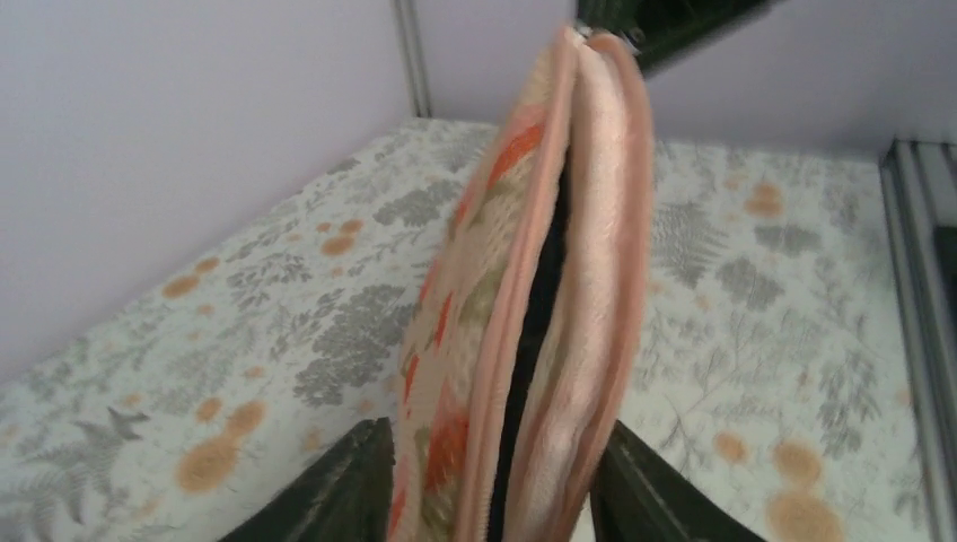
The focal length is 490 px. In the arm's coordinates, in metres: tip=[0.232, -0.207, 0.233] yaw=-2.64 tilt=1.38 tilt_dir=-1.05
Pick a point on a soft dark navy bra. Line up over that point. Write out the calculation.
Soft dark navy bra: pixel (541, 296)
Spot straight below the gripper: (489, 446)
Error right in the picture ≈ 0.014 m
Error up in the picture ≈ 0.021 m
Picture right, in the arm's axes = (cos(yaw), sin(yaw)) = (cos(-2.64), sin(-2.64)) = (-0.877, -0.481)
Picture up, in the arm's axes = (-sin(yaw), cos(yaw)) = (0.481, -0.877)
Move = error right · picture right + error up · picture up = 0.014 · (-0.877, -0.481) + 0.021 · (0.481, -0.877) = (-0.002, -0.025) m
New position = tip + move = (0.232, -0.207) + (-0.002, -0.025) = (0.230, -0.232) m
Length of the move = √((-0.002)² + (-0.025)²) = 0.025 m
Already lined up (within 0.02 m)? 0.025 ≥ 0.02, so no
